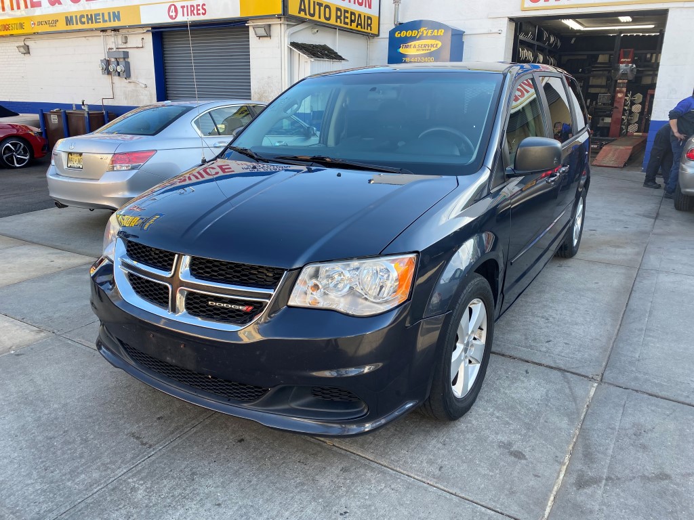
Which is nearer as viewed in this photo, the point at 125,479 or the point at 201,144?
the point at 125,479

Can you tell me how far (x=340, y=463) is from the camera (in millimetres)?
2592

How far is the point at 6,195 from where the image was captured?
29.7 feet

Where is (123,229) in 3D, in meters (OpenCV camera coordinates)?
(-1.10, -0.15, 2.76)

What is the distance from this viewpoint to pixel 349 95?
372cm

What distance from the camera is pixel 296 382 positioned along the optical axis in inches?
87.7

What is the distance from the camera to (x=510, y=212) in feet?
10.4

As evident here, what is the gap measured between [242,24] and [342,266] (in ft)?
38.0

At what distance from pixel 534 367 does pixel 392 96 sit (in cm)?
192

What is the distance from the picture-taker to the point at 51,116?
13281mm

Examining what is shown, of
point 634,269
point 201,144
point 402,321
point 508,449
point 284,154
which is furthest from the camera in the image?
point 201,144

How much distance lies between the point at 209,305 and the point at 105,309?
687 mm

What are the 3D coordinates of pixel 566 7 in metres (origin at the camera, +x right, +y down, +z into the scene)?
(4.36, -5.03, 11.17)

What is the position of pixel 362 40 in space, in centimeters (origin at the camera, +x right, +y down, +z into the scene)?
(37, -538, 1374)

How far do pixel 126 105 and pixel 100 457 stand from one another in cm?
1448

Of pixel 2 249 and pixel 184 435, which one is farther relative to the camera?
pixel 2 249

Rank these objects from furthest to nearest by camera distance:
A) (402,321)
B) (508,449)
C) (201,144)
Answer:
(201,144) > (508,449) > (402,321)

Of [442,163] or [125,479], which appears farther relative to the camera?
[442,163]

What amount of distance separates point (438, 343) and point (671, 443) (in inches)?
53.0

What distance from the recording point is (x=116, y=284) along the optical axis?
266 centimetres

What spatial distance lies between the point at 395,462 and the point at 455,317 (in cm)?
73

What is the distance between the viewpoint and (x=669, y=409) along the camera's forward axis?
304 centimetres

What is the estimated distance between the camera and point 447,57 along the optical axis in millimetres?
12359
